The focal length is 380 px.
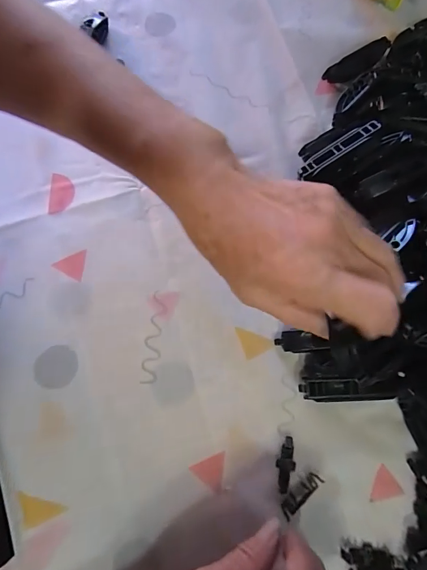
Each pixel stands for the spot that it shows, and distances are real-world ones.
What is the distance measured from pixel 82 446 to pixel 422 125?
1.205 ft

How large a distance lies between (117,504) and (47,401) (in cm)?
8.9

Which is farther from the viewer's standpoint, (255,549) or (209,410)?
(209,410)

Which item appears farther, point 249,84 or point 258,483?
point 249,84

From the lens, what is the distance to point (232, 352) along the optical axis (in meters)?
0.315

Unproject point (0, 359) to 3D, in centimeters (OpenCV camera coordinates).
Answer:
(-16.1, 5.4, 31.8)

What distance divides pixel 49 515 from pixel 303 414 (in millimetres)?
190

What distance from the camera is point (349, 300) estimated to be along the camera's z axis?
0.602 ft

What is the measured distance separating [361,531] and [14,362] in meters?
0.285

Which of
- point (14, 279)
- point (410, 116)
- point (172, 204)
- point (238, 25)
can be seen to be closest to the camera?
point (172, 204)

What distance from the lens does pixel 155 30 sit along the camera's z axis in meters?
0.362

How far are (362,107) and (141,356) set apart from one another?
284 mm

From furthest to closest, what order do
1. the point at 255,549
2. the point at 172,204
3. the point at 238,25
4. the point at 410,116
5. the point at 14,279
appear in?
the point at 238,25
the point at 14,279
the point at 410,116
the point at 255,549
the point at 172,204

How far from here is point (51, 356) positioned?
1.046ft

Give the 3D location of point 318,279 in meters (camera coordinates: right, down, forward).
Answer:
(0.051, -0.003, 0.183)

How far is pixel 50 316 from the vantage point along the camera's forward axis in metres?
0.324

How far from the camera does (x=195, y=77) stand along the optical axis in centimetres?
35.0

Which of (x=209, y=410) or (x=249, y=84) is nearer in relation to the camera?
(x=209, y=410)

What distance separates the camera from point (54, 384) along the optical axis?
31.7cm

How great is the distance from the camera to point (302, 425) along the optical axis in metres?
0.304

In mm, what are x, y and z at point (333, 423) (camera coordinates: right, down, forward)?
(94, 104, 305)

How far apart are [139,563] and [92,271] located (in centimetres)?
20.7

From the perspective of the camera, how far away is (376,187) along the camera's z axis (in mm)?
283
